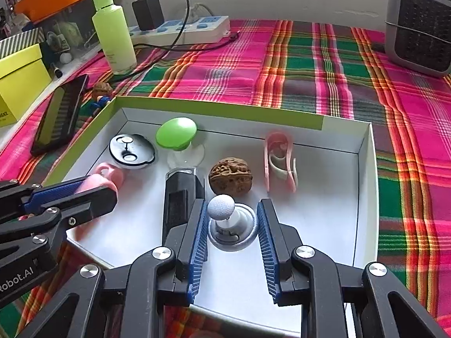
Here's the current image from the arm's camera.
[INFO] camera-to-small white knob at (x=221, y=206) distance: 100 mm.
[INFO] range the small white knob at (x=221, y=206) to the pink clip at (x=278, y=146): 93 mm.
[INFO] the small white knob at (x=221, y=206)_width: 12 mm.
